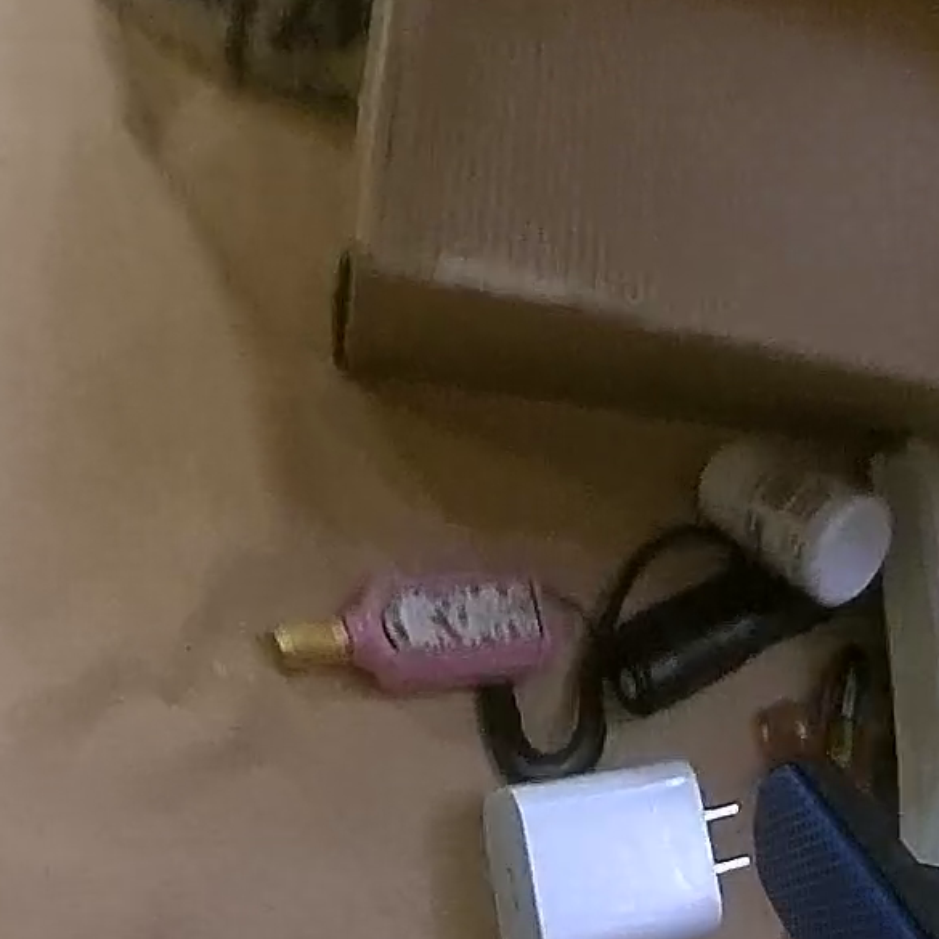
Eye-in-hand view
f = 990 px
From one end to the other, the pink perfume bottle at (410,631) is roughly 6.5 centimeters.
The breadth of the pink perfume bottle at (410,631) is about 2.7 centimeters.
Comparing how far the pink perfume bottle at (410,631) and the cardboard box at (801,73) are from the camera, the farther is the cardboard box.
